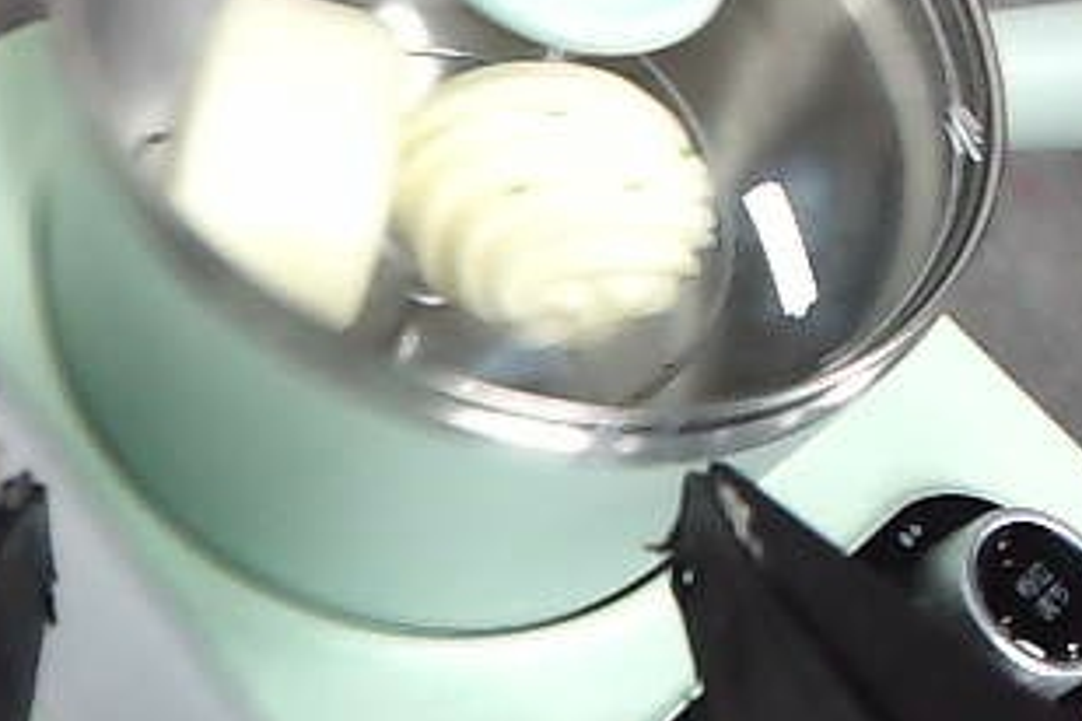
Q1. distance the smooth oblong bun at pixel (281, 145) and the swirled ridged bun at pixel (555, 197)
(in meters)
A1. 0.048 m

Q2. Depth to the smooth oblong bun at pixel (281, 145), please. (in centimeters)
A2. 26.1 cm

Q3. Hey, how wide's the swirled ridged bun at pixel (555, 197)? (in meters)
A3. 0.057 m

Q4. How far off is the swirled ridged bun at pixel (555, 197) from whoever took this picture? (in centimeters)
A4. 27.0 cm

